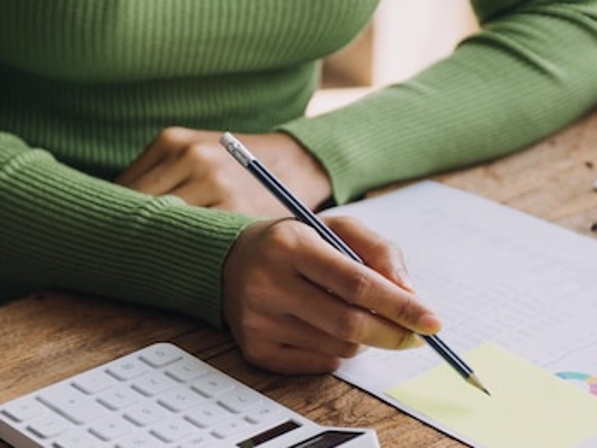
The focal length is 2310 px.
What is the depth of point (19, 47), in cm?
124.4
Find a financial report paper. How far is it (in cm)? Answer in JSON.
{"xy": [565, 324], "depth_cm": 110.4}
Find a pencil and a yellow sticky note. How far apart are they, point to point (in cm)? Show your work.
Pencil: at (332, 240), depth ~ 107.5 cm
Yellow sticky note: at (510, 407), depth ~ 103.7 cm
Offset in the image plane ~ 11.1 cm
Depth offset = 107.5 - 103.7 = 3.8 cm
Total distance = sqrt(offset in the image plane**2 + depth offset**2) = sqrt(11.1**2 + 3.8**2) = 11.7 cm
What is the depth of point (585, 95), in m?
1.36
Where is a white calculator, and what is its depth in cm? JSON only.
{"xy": [176, 440], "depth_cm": 98.6}
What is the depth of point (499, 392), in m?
1.05
